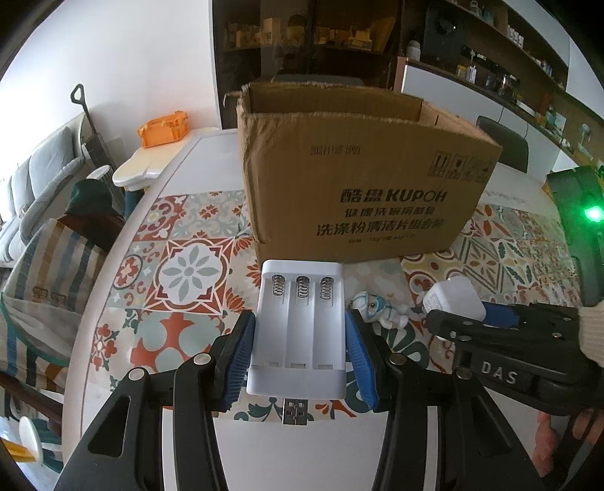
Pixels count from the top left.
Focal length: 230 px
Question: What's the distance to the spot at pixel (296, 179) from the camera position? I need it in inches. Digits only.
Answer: 5.9

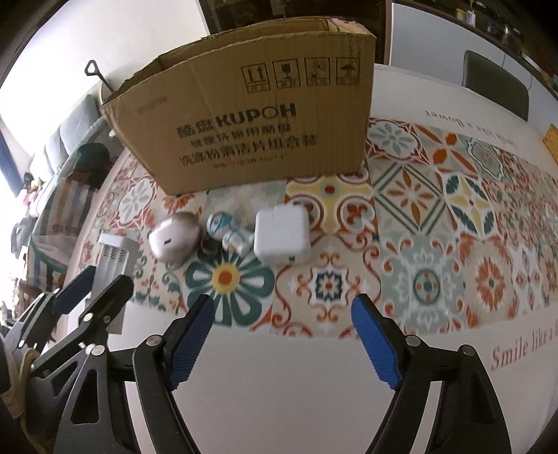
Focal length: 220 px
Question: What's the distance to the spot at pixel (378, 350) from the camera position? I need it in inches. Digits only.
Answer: 3.0

